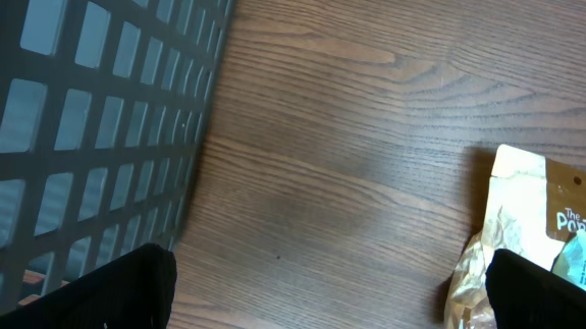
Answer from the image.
Tell me which way, left or right, the TCP should go for the packet located at (551, 201). Reply in plain English. Right, I think.
Distance from the jaw tips to the packet located at (551, 201) along the approach axis? No need to be exact. Reply in plain English. 14 centimetres or so.
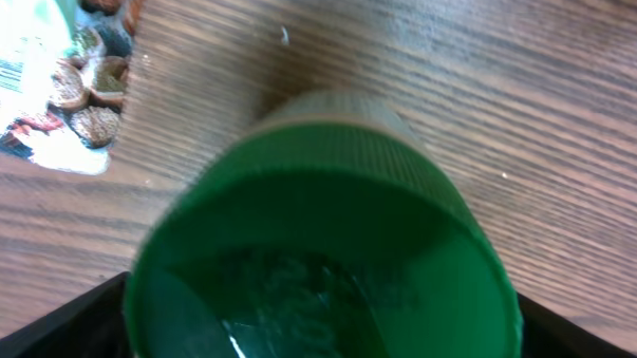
Tell me which way, left or right, the TCP should go for the packet located at (59, 24). Reply in plain English. Left, I think.
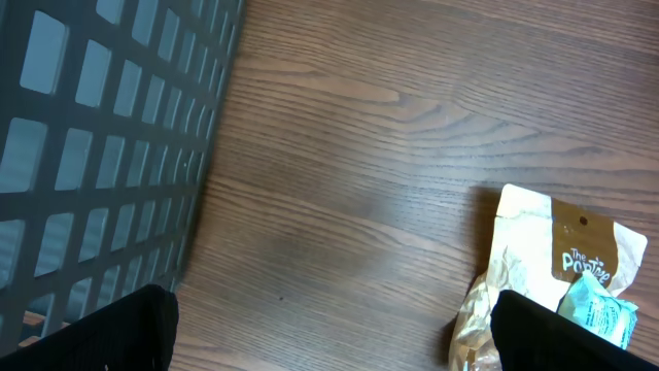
Tell me which way, left or right, the TCP should go for the packet located at (557, 241). Reply in plain English. Right, I think.
